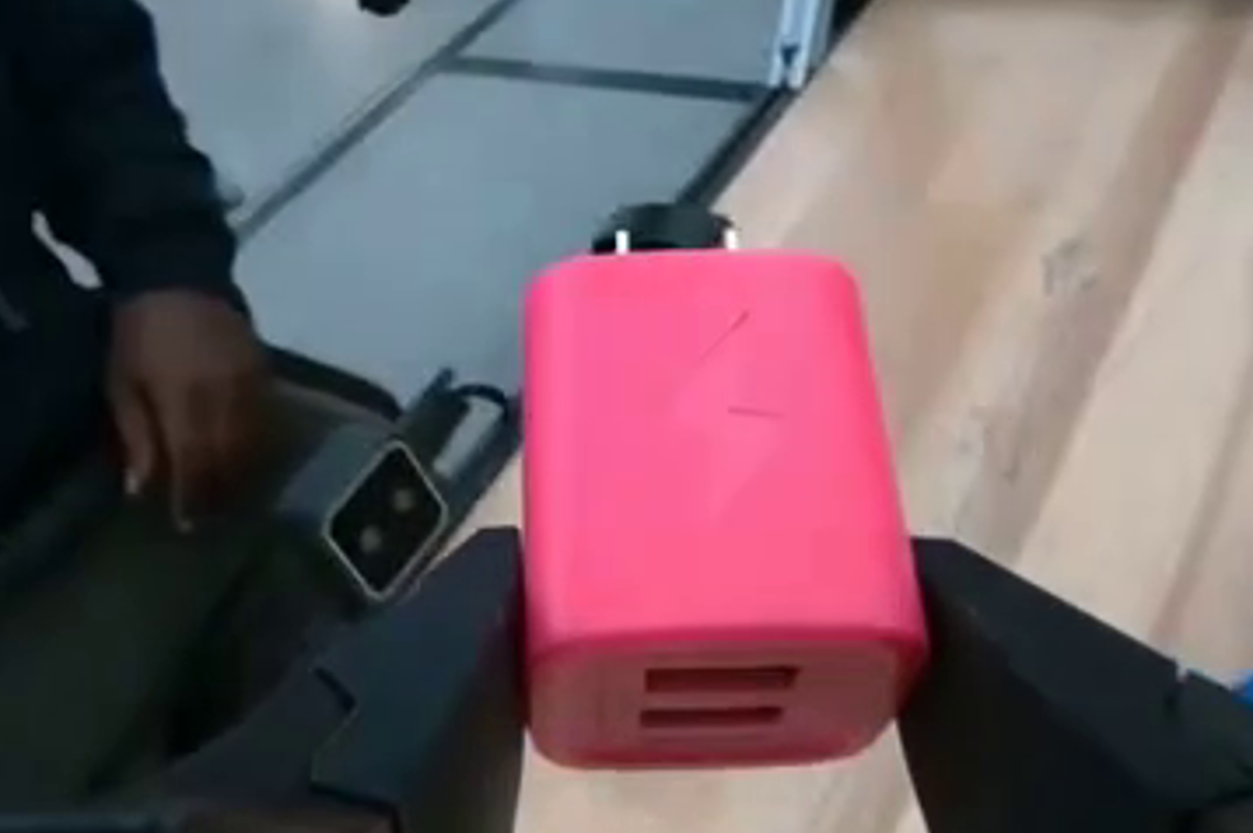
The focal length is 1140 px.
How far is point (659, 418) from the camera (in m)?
0.091
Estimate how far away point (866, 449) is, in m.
0.091
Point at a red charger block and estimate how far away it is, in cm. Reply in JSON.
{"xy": [722, 600], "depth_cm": 8.2}
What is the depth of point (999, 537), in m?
0.348
